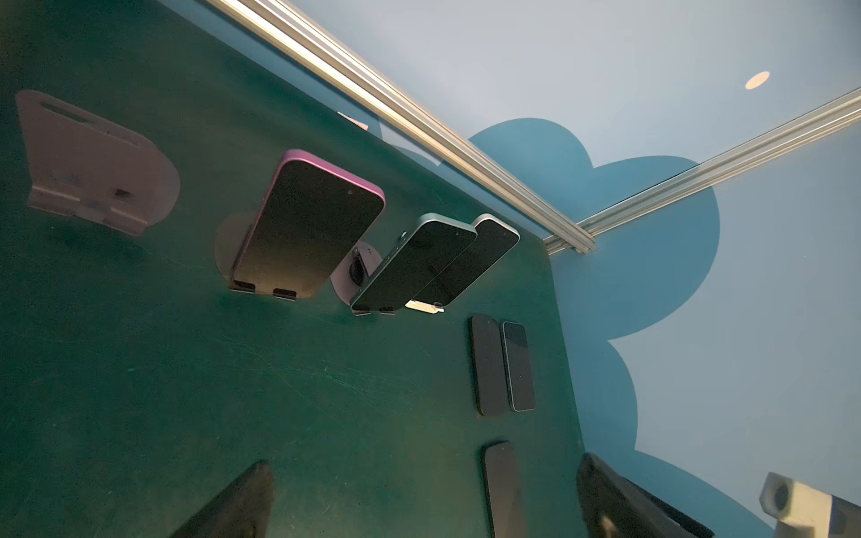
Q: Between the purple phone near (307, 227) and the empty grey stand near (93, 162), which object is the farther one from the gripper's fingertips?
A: the empty grey stand
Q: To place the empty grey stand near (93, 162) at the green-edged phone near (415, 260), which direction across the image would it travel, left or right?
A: right
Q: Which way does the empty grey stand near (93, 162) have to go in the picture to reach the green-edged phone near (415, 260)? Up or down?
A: down
